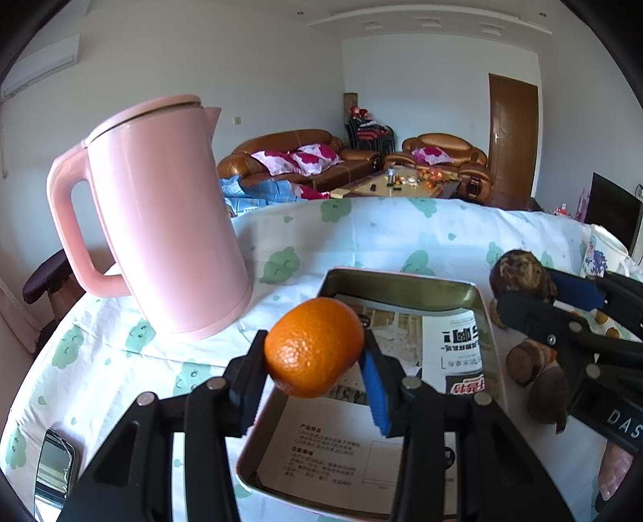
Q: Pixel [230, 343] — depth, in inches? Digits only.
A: 8.9
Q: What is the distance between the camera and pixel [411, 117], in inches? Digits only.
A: 129.6
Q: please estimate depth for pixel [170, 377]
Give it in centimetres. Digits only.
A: 19.0
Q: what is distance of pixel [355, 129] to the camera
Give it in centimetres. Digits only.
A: 352.0
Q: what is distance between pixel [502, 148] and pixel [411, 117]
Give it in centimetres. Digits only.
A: 164.3
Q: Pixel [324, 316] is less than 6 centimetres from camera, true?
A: no
